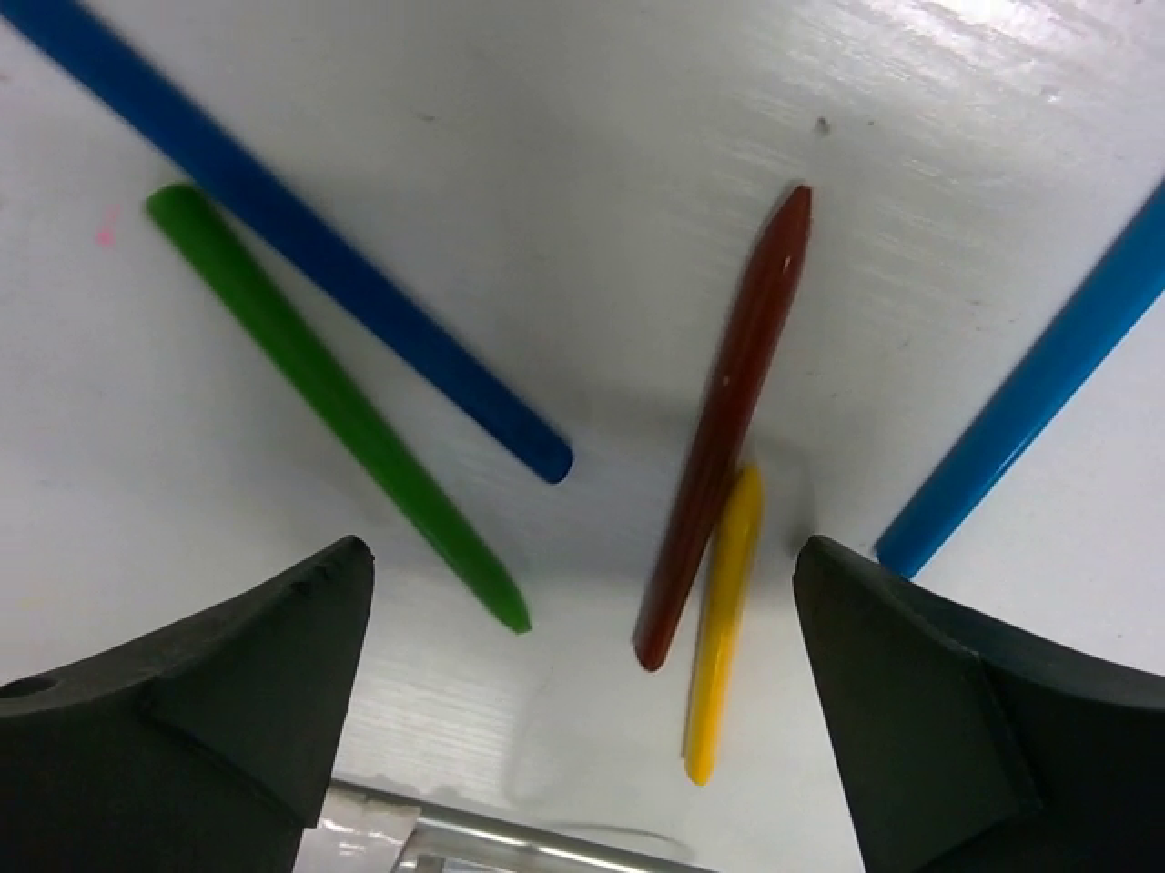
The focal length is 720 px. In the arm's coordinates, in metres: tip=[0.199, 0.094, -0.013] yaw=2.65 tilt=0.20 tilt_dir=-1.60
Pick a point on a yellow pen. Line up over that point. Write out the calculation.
Yellow pen: at (741, 517)
Spot straight below the gripper: (583, 536)
Error right in the image ≈ 0.031 m
Error up in the image ≈ 0.010 m
Image right, in the arm's axes = (cos(yaw), sin(yaw)) = (cos(2.65), sin(2.65)) = (-0.882, 0.472)
Image up, in the arm's axes = (-sin(yaw), cos(yaw)) = (-0.472, -0.882)
Move = error right × image right + error up × image up = 0.031 × (-0.882, 0.472) + 0.010 × (-0.472, -0.882) = (-0.032, 0.006) m
Target = tip + move = (0.199, 0.094) + (-0.032, 0.006) = (0.167, 0.100) m
Length of the move = √((-0.032)² + 0.006²) = 0.033 m
Lined up already (within 0.02 m)? 0.033 ≥ 0.02, so no
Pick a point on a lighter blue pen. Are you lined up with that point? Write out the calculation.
Lighter blue pen: at (1122, 286)
Spot straight below the gripper: (583, 536)
Error right in the image ≈ 0.081 m
Error up in the image ≈ 0.063 m
Image right, in the arm's axes = (cos(yaw), sin(yaw)) = (cos(2.65), sin(2.65)) = (-0.882, 0.472)
Image up, in the arm's axes = (-sin(yaw), cos(yaw)) = (-0.472, -0.882)
Move = error right × image right + error up × image up = 0.081 × (-0.882, 0.472) + 0.063 × (-0.472, -0.882) = (-0.101, -0.017) m
Target = tip + move = (0.199, 0.094) + (-0.101, -0.017) = (0.098, 0.077) m
Length of the move = √((-0.101)² + (-0.017)²) = 0.102 m
Lined up (within 0.02 m)? 0.102 ≥ 0.02, so no
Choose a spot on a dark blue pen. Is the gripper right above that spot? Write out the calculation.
Dark blue pen: at (70, 35)
Spot straight below the gripper: (583, 536)
Error right in the image ≈ -0.069 m
Error up in the image ≈ 0.095 m
Image right, in the arm's axes = (cos(yaw), sin(yaw)) = (cos(2.65), sin(2.65)) = (-0.882, 0.472)
Image up, in the arm's axes = (-sin(yaw), cos(yaw)) = (-0.472, -0.882)
Move = error right × image right + error up × image up = -0.069 × (-0.882, 0.472) + 0.095 × (-0.472, -0.882) = (0.016, -0.116) m
Target = tip + move = (0.199, 0.094) + (0.016, -0.116) = (0.215, -0.022) m
Length of the move = √(0.016² + (-0.116)²) = 0.117 m
Lined up (within 0.02 m)? 0.117 ≥ 0.02, so no
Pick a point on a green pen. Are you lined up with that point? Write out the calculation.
Green pen: at (179, 210)
Spot straight below the gripper: (583, 536)
Error right in the image ≈ -0.062 m
Error up in the image ≈ 0.071 m
Image right, in the arm's axes = (cos(yaw), sin(yaw)) = (cos(2.65), sin(2.65)) = (-0.882, 0.472)
Image up, in the arm's axes = (-sin(yaw), cos(yaw)) = (-0.472, -0.882)
Move = error right × image right + error up × image up = -0.062 × (-0.882, 0.472) + 0.071 × (-0.472, -0.882) = (0.021, -0.092) m
Target = tip + move = (0.199, 0.094) + (0.021, -0.092) = (0.220, 0.002) m
Length of the move = √(0.021² + (-0.092)²) = 0.094 m
Lined up (within 0.02 m)? 0.094 ≥ 0.02, so no
